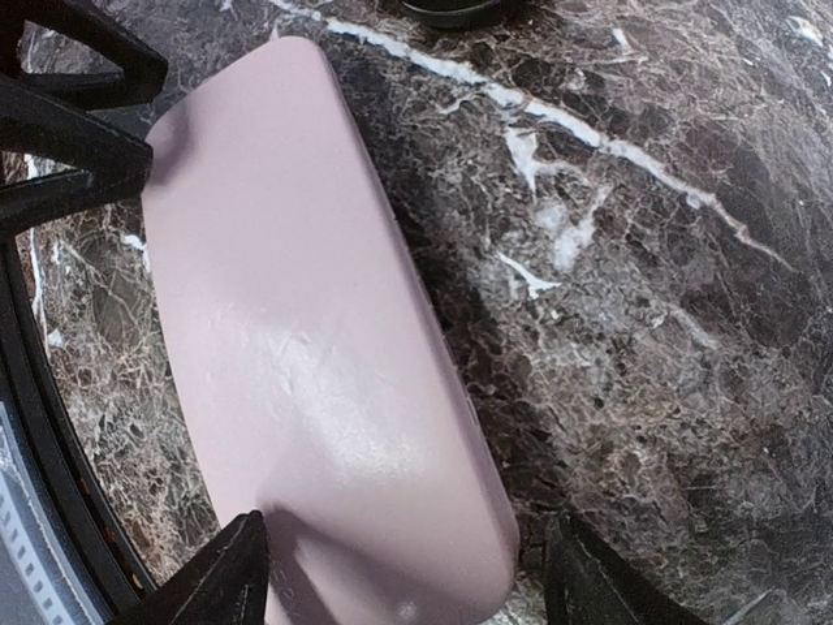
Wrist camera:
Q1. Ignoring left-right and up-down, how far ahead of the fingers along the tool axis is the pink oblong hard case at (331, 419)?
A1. 1 cm

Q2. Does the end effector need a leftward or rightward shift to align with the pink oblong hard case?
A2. left

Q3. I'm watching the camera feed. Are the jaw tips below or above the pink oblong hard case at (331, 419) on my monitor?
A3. below

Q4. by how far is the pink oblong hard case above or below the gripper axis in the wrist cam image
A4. 3 cm up

